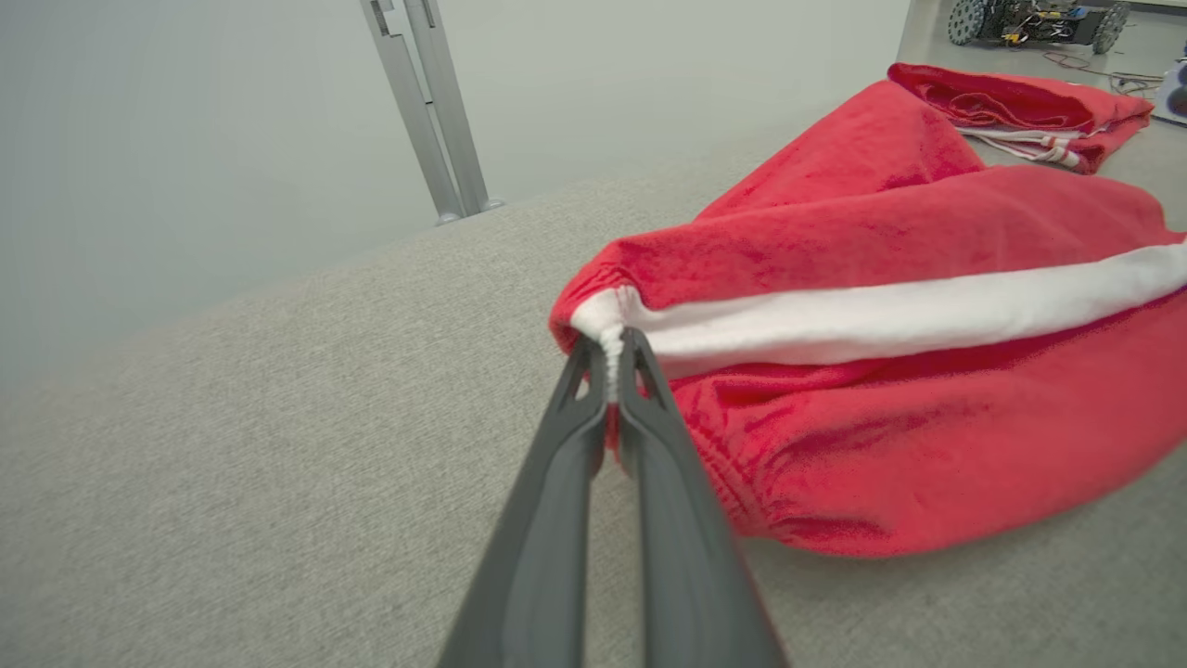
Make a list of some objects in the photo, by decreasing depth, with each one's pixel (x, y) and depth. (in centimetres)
- metal post: [440, 47], 54.9 cm
- metal post: [393, 52], 53.1 cm

